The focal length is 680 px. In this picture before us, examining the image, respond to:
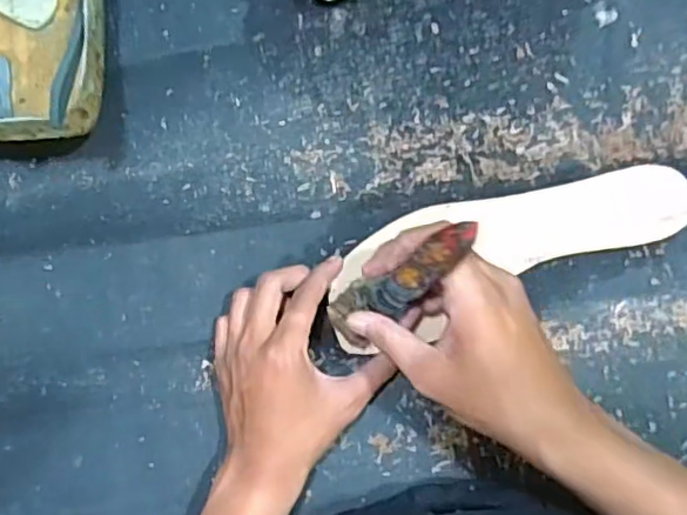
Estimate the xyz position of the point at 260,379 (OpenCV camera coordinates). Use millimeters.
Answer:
(-56, 80, 436)

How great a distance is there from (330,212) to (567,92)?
0.632 ft

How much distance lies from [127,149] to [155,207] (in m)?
0.053

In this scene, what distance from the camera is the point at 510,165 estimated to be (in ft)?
1.707

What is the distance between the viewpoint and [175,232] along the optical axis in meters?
0.512

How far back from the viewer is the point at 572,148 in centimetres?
52.6

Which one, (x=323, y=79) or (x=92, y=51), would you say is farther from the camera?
(x=323, y=79)

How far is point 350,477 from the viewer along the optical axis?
0.483 metres

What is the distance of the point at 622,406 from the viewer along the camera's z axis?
0.492 m

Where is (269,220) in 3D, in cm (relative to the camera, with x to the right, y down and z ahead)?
(-5.9, -2.8, 51.6)

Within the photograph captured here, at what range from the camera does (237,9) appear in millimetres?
516

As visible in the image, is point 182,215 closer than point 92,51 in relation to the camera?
No

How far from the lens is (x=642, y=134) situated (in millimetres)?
528

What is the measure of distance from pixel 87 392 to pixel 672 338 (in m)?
0.420

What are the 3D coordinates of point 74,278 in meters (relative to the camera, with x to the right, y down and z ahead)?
(-0.209, 0.015, 0.497)

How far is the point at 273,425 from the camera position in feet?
1.421

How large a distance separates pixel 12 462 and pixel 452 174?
400mm

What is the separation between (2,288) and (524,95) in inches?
16.76

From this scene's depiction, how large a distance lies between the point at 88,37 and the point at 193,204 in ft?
0.475

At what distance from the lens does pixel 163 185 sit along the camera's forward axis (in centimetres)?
53.3
